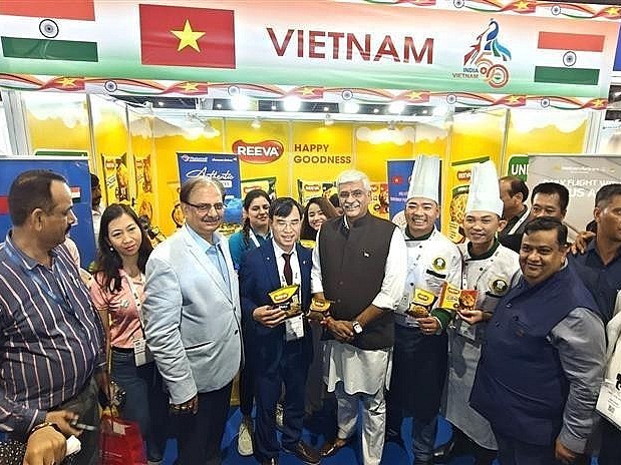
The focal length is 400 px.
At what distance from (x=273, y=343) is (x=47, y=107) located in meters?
2.83

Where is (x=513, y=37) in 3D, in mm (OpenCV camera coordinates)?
(1217, -1172, 2369)

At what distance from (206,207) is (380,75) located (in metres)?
1.28

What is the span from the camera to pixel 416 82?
93.7 inches

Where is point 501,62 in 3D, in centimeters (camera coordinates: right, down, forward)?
(116, -103, 240)

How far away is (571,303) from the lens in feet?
5.39

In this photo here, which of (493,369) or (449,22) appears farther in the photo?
(449,22)

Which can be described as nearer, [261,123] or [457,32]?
[457,32]

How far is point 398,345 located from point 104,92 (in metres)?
2.26

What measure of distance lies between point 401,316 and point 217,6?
207cm

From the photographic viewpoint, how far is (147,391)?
7.12 ft

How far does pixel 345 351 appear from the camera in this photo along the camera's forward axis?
241 centimetres

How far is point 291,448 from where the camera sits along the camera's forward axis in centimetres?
253

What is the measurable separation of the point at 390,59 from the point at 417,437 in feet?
7.55

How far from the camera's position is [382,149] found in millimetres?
8044

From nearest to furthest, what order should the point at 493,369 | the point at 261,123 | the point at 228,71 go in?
1. the point at 493,369
2. the point at 228,71
3. the point at 261,123

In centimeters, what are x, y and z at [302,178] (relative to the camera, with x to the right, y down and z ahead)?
(-16, -108, 801)

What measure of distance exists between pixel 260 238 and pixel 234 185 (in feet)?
6.18

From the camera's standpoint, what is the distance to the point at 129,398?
213 centimetres

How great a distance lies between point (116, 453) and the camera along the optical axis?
203cm

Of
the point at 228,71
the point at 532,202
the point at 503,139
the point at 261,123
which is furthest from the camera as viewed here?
the point at 261,123

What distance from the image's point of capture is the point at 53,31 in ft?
6.78
